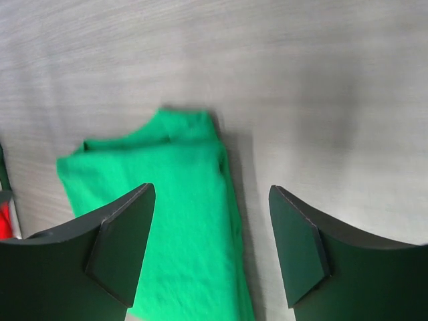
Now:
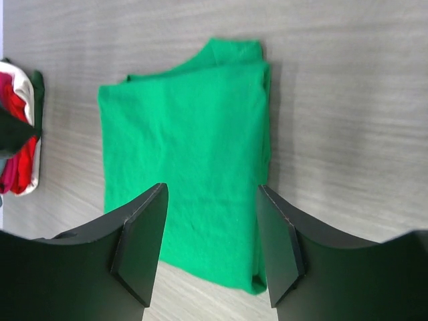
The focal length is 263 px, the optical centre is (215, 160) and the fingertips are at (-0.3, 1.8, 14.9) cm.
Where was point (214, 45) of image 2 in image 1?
[163, 118]
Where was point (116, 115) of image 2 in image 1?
[81, 188]
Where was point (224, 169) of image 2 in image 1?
[198, 248]
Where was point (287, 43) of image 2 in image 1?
[237, 114]
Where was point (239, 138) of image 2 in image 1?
[206, 219]
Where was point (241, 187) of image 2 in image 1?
[218, 269]
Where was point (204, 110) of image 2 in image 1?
[167, 189]
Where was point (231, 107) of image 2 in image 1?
[193, 187]
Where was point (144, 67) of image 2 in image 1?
[98, 132]
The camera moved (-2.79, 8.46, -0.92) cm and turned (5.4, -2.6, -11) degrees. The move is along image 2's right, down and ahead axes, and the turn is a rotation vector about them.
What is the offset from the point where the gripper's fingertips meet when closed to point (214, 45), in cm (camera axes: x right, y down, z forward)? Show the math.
In image 1: (163, 118)
Lens distortion: small
Corrected for the turn = (163, 118) rotated by (-5.4, 2.6, 11) degrees = (182, 135)
Disparity in y = 135 - 45 = 90 px
Pixels from centre = 135 - 160 = -25 px
Depth = (focal length * move down - pixels from centre * move ahead) / disparity = (263 * 8.46 - (-25) * (-0.92)) / 90 = (2224.98 - 23) / 90 = 2201.98 / 90 = 24.5 cm
Right of the camera = (x - centre x) * depth / focal length = (214 - 215) * 24.5 / 263 = -0.1 cm
Down from the camera = (y - centre y) * depth / focal length = (45 - 160) * 24.5 / 263 = -10.7 cm
Offset = (right, down, depth) - fingertips = (-0.1, -10.7, 24.5) - (-0.3, 1.8, 14.9) = (0.2, -12.5, 9.6) cm
Would the fingertips close on that exact spot? no
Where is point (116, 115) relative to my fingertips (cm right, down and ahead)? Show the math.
In image 1: (81, 188)
Lens distortion: small
Corrected for the turn = (81, 188) rotated by (-5.4, 2.6, 11) degrees = (89, 188)
Disparity in y = 188 - 115 = 73 px
Pixels from centre = 188 - 160 = 28 px
Depth = (focal length * move down - pixels from centre * move ahead) / disparity = (263 * 8.46 - 28 * (-0.92)) / 73 = (2224.98 - (-25.76)) / 73 = 2250.74 / 73 = 30.8 cm
Right of the camera = (x - centre x) * depth / focal length = (116 - 215) * 30.8 / 263 = -11.6 cm
Down from the camera = (y - centre y) * depth / focal length = (115 - 160) * 30.8 / 263 = -5.3 cm
Offset = (right, down, depth) - fingertips = (-11.6, -5.3, 30.8) - (-0.3, 1.8, 14.9) = (-11.3, -7.1, 15.9) cm
Would the fingertips close on that exact spot? no
